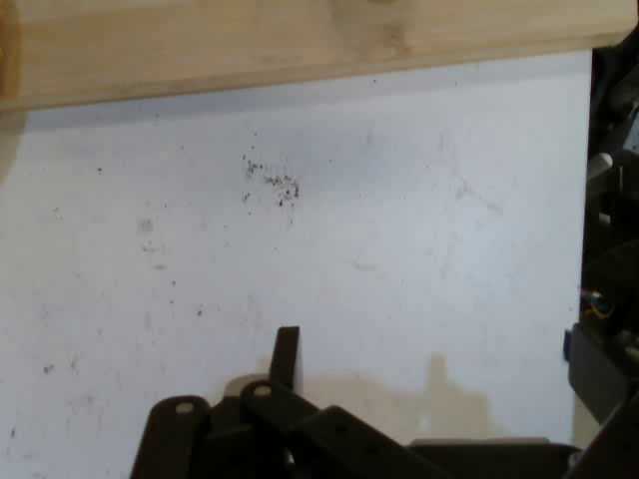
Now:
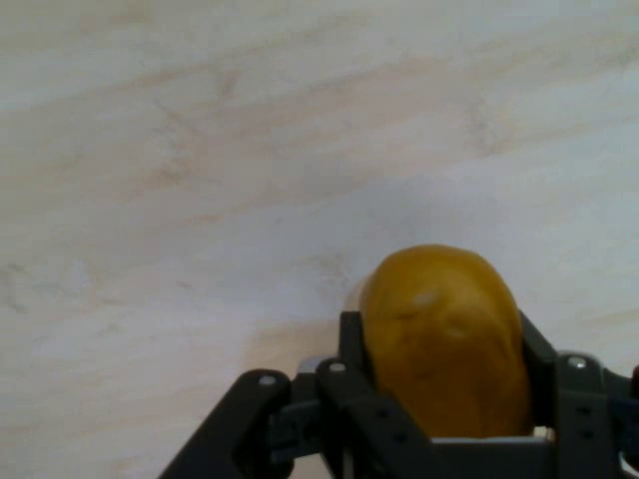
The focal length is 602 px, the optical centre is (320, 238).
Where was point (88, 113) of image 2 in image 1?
out of view
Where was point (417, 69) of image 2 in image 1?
out of view
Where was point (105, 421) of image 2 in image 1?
out of view
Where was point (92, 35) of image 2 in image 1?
out of view
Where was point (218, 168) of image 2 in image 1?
out of view
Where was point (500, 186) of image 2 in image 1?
out of view
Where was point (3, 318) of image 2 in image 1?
out of view
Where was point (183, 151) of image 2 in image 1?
out of view
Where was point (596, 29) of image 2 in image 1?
out of view
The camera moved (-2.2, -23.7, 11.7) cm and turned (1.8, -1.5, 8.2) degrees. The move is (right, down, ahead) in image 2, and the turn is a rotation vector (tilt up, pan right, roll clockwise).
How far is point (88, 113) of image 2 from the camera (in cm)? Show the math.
Match in image 1: out of view, so can't triangulate
Depth by eye ≈ 27.7 cm
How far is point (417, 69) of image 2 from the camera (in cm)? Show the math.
Match in image 1: out of view, so can't triangulate
Depth by eye ≈ 26.4 cm
